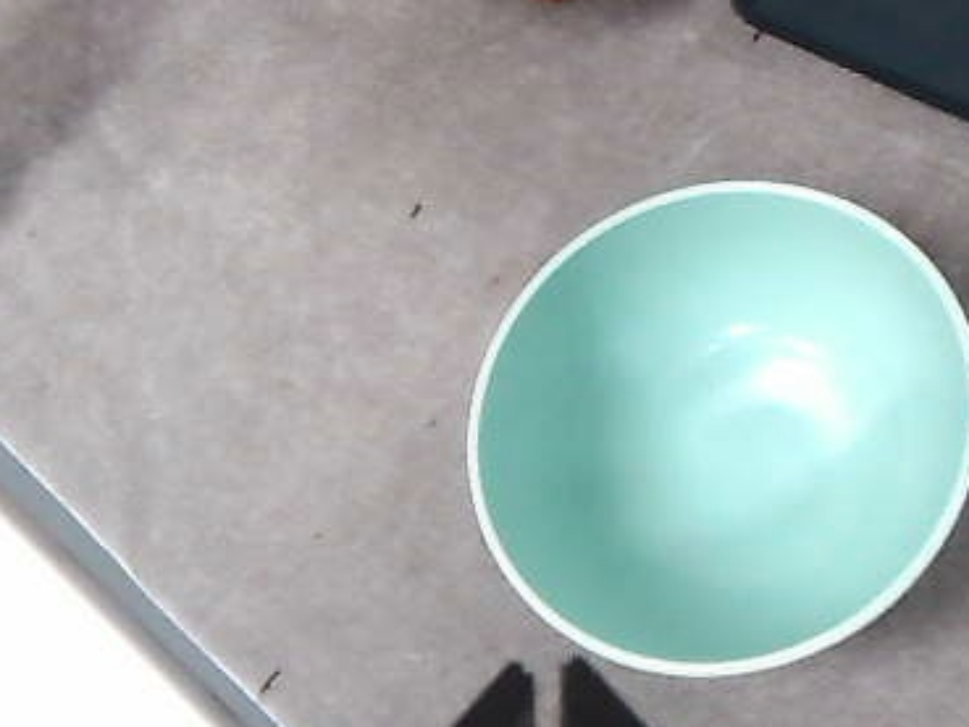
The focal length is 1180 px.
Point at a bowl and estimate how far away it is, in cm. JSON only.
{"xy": [726, 426], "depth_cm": 32.7}
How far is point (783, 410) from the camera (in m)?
0.322
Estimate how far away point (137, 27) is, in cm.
48.0
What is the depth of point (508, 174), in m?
0.386
